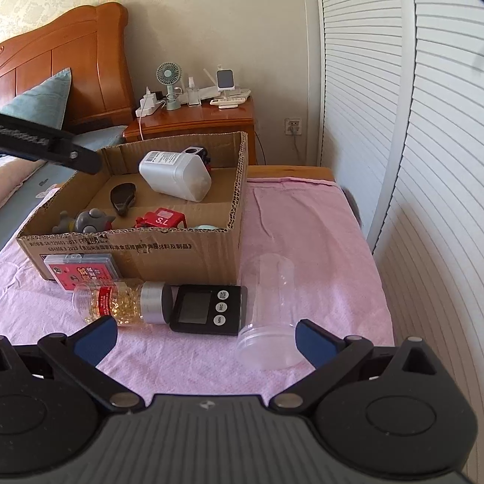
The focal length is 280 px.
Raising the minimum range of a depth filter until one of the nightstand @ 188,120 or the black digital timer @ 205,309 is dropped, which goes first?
the black digital timer
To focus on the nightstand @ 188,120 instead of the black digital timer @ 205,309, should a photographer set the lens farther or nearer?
farther
